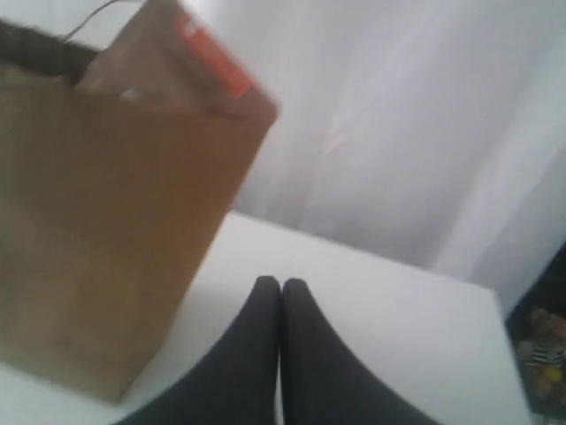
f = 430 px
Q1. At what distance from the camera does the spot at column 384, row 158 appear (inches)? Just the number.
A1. 26.3

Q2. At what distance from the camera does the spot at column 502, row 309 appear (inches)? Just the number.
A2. 30.3

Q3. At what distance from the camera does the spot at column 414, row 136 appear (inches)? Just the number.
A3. 25.3

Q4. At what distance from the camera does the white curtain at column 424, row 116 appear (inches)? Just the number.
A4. 24.6

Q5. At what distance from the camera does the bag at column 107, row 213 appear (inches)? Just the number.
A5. 12.2

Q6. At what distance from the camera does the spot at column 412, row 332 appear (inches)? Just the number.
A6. 23.7

